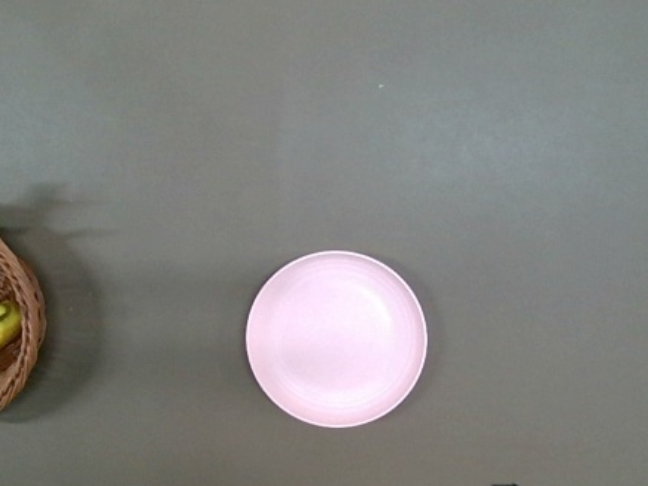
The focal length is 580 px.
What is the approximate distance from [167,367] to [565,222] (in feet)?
1.56

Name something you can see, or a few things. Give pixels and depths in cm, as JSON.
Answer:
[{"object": "pink plate", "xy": [335, 340], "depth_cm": 63.7}]

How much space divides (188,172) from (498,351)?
397 mm

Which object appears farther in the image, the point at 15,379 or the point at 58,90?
the point at 58,90

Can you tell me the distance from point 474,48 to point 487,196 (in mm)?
155

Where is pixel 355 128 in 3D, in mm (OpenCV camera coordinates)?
(34, -121, 629)

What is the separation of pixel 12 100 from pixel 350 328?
445 mm

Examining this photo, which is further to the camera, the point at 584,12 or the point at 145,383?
the point at 145,383

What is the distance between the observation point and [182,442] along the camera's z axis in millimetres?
671

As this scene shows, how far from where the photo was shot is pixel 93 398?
0.68 meters

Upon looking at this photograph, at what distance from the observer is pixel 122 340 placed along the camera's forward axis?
2.192ft

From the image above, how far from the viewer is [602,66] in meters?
0.60

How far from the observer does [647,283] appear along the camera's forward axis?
0.61 meters

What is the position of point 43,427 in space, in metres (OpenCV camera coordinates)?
(-0.331, 0.218, 0.684)

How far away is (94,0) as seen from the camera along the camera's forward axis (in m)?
0.64

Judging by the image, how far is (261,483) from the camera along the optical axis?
667mm

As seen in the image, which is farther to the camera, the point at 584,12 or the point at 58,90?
the point at 58,90

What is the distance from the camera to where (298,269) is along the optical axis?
62.7 cm
